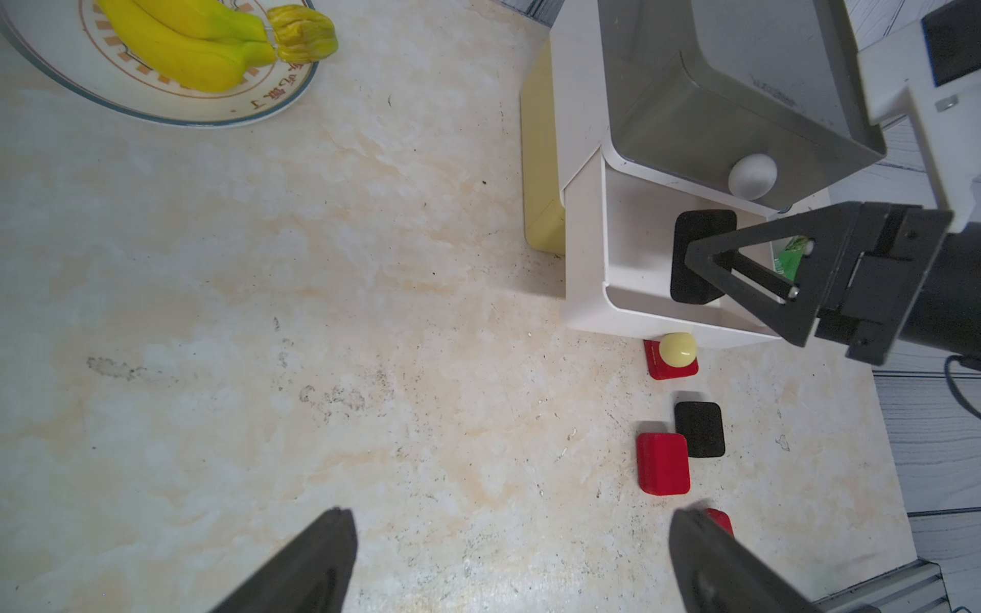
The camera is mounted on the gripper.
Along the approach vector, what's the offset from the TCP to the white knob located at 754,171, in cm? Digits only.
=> 19.1
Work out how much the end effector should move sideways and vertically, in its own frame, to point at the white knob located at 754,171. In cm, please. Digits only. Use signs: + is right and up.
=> +17.2, +7.0
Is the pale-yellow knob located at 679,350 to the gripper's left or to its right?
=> right
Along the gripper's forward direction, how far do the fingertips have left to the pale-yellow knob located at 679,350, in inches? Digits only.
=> 7.1
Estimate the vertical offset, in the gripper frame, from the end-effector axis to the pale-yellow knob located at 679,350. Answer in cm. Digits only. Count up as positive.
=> -5.7
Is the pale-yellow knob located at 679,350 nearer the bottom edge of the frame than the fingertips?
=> no
